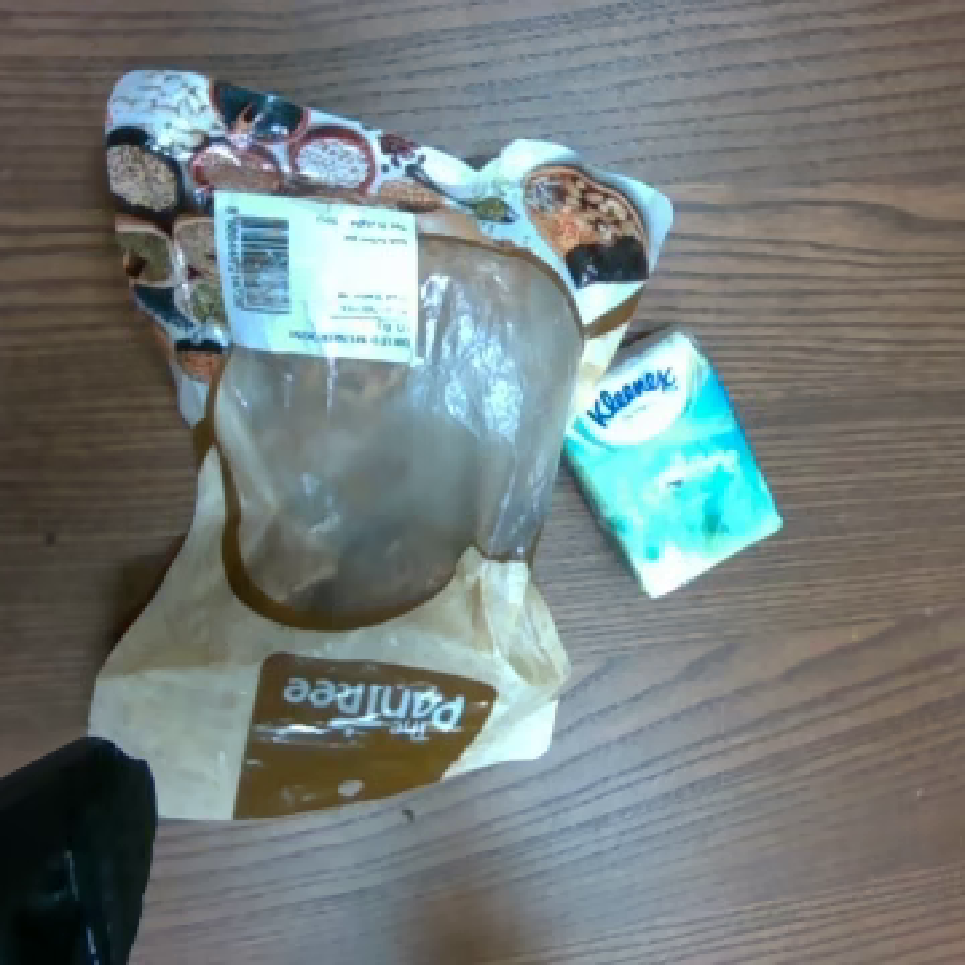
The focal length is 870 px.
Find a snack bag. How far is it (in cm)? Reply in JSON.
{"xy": [381, 290], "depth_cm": 22.0}
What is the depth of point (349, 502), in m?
0.246
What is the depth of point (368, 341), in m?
0.223
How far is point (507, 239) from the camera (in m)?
0.234
